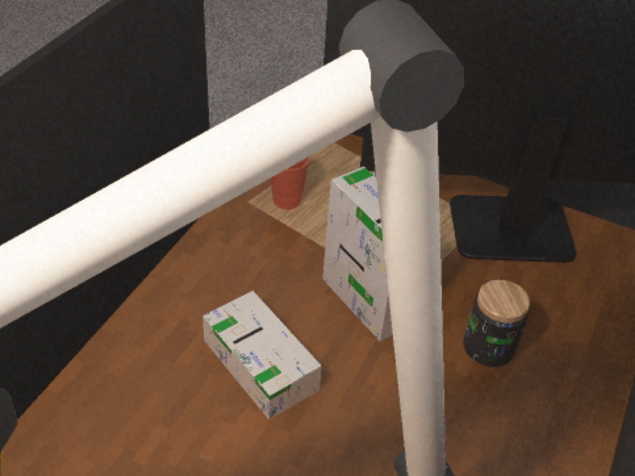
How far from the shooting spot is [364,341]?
52.63 inches

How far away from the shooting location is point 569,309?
1.41 m

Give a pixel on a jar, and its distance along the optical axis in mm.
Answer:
(496, 322), 1240 mm

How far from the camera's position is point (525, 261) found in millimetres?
1487

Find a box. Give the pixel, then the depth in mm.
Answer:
[262, 354], 1228 mm

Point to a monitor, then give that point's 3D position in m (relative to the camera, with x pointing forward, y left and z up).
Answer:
(575, 91), at (1.331, -0.416, 0.236)

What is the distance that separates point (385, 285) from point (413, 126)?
73.9 cm

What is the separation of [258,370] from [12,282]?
71.9cm

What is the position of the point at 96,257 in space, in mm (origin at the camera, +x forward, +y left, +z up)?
(519, 138, -12)

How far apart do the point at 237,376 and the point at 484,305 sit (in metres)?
0.39

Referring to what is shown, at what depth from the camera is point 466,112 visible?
136.0cm

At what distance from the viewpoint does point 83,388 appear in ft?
4.08

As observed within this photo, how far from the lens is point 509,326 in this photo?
4.064ft

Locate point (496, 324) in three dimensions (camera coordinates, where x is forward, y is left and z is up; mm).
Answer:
(1240, -270, -130)

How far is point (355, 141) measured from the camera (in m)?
1.72

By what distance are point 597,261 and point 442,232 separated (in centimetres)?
28.7

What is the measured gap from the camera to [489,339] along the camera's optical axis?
4.149 ft
